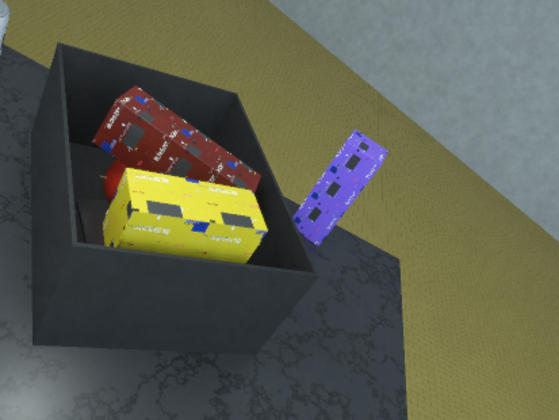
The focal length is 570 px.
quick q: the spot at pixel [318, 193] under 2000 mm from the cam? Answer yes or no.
yes
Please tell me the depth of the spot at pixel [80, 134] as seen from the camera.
Depth: 913 mm.
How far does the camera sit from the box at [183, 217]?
Maybe 589 mm.
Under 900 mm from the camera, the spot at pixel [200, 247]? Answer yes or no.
yes
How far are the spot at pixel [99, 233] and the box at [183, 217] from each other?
The distance is about 254 mm.
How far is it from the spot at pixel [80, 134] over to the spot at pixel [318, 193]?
418 mm
